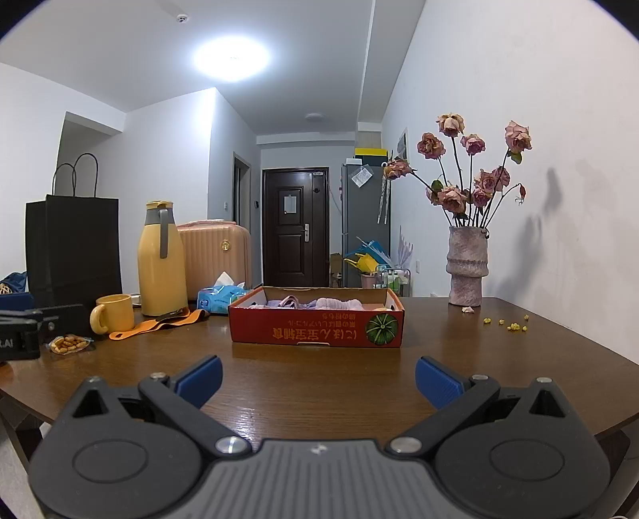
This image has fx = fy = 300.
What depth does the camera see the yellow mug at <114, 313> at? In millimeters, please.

558

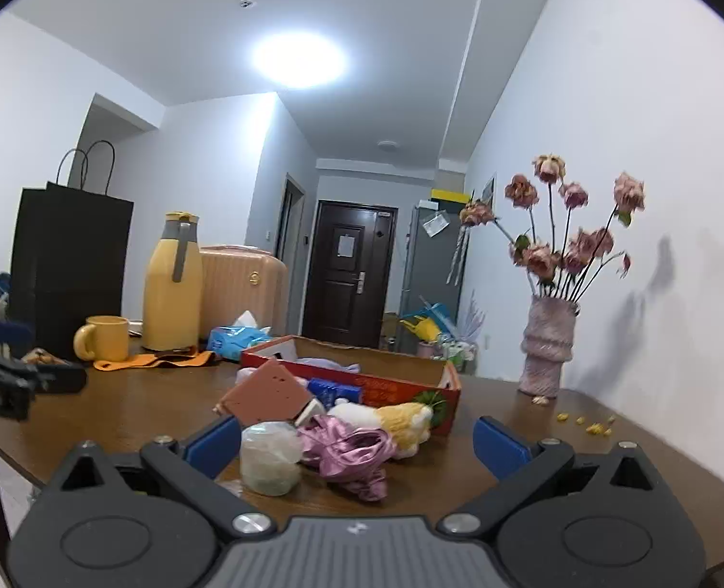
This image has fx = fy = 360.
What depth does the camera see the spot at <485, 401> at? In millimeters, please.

680

